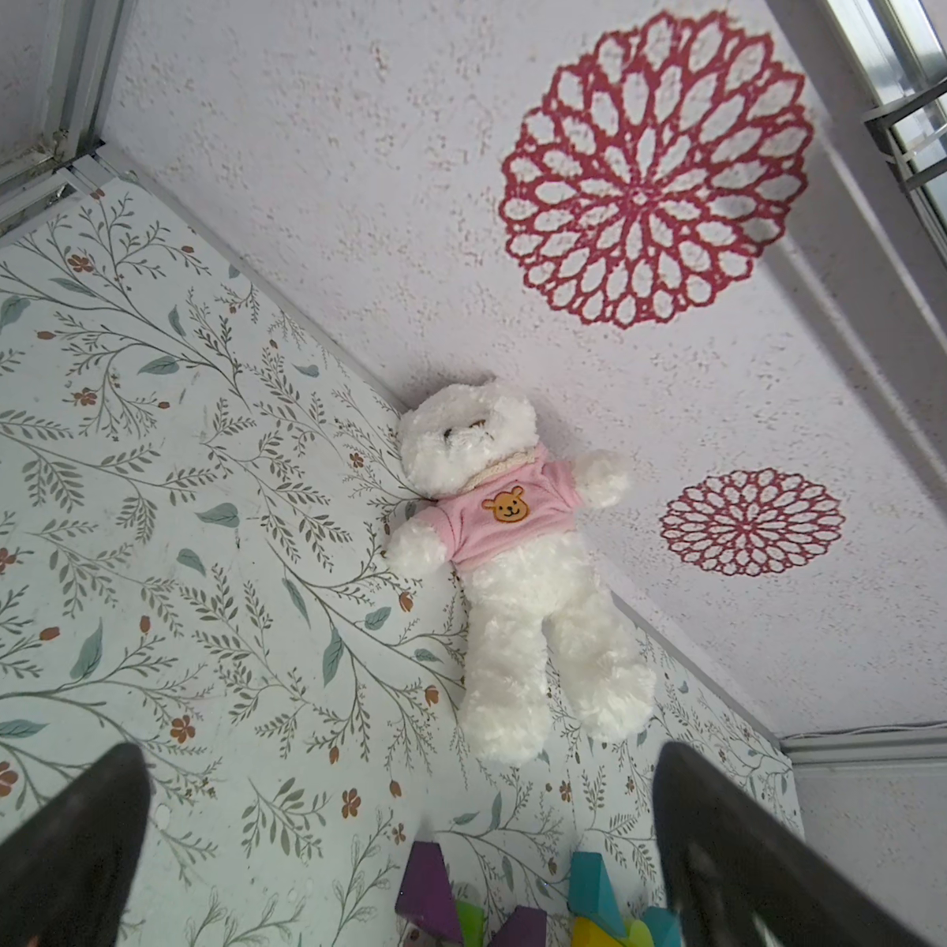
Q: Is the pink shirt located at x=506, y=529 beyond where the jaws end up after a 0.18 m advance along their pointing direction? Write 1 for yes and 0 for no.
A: 1
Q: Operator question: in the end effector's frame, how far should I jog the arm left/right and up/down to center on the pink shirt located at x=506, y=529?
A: Go 0.082 m to the right and 0.159 m down.
